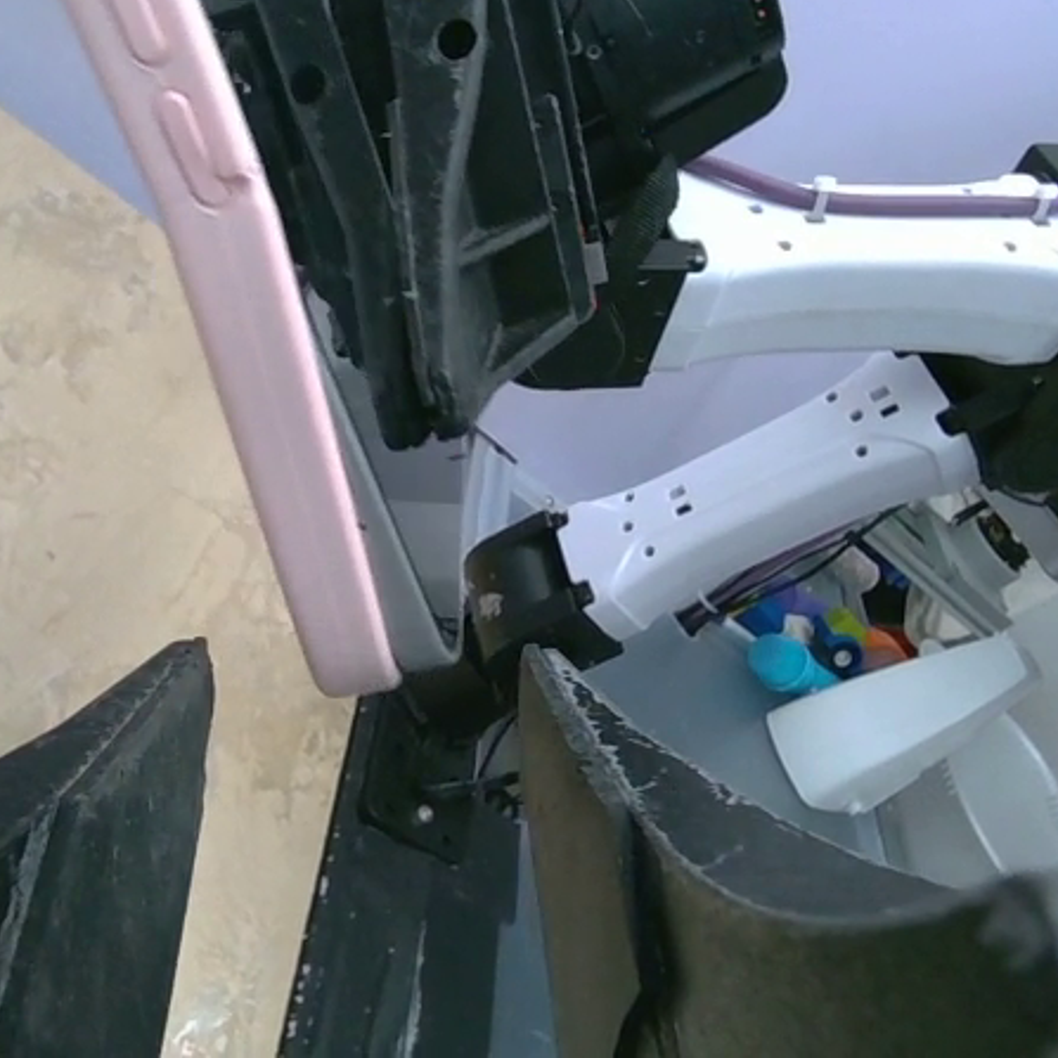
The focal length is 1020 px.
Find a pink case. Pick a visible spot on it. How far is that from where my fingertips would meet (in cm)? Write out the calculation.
Where the fingertips would meet: at (363, 666), depth: about 14.8 cm
Pink case: at (133, 41), depth: about 9.4 cm
Forward = object depth - fingertip depth = 9.4 - 14.8 = -5.4 cm
Right of the fingertips: about -1.9 cm
Down from the fingertips: about -6.7 cm
Distance = sqrt(forward^2 + right^2 + down^2) = sqrt((-5.4)^2 + (-1.9)^2 + (-6.7)^2) = 8.8 cm
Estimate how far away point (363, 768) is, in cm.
56.5
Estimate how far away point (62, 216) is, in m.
0.68
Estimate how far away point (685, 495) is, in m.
0.51
